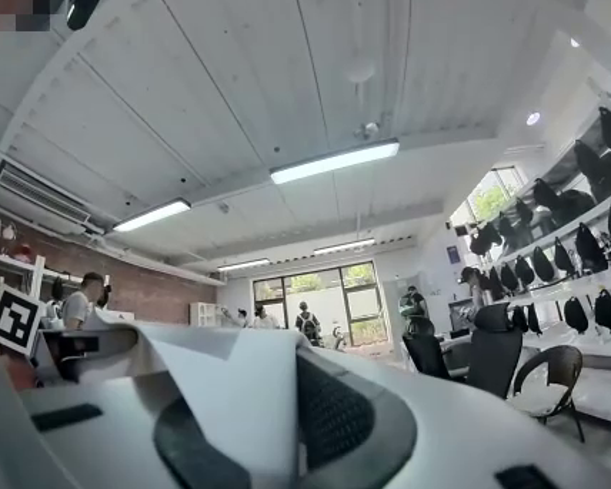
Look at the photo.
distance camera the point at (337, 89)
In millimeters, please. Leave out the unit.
1504

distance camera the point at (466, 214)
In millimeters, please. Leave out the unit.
5317

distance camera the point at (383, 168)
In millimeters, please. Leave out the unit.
2563

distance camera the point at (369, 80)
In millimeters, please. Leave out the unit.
1445

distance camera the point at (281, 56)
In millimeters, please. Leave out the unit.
1200

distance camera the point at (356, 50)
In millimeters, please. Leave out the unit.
1200

